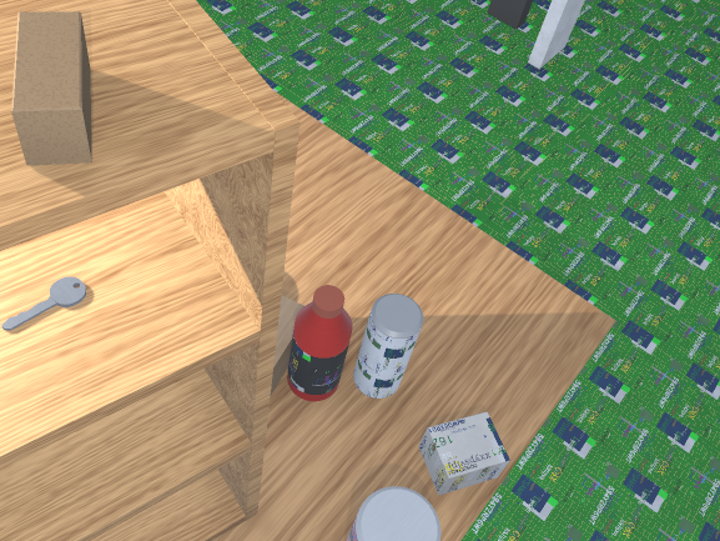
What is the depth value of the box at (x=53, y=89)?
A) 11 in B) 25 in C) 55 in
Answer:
A
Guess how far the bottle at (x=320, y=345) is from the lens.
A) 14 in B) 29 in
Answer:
B
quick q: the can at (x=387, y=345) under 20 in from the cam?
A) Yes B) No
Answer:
B
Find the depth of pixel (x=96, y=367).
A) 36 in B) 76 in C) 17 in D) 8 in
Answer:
C
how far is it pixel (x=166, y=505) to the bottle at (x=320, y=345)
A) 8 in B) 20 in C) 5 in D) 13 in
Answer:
A
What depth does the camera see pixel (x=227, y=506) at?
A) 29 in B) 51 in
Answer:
A
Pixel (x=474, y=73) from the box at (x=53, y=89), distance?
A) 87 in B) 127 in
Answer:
A
